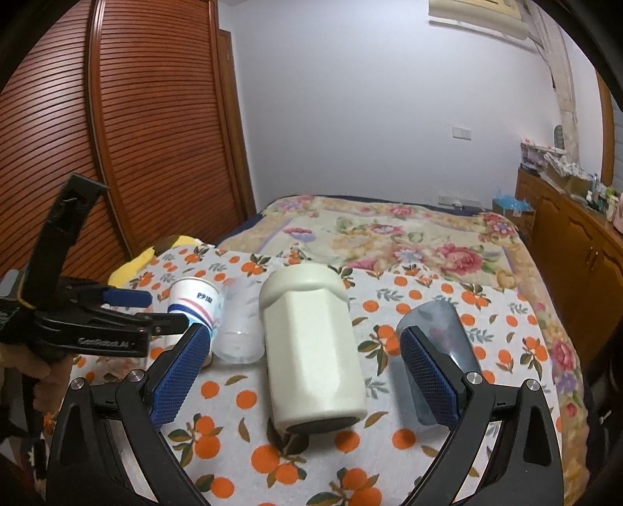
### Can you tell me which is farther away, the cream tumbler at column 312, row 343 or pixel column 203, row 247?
Pixel column 203, row 247 is more distant.

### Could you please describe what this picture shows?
The picture shows a bedroom in which several cups and cup-like containers stand on a bed covered with orange-patterned and floral fabric, with an open gripper in the foreground and another hand-held gripper on the left.

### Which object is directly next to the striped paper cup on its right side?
A clear plastic cup is directly to the right of the striped paper cup.

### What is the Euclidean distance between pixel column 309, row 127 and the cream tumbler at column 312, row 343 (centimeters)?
Close to 205.0cm.

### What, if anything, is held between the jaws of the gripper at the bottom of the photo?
The jaws are open and do not appear to be holding anything.

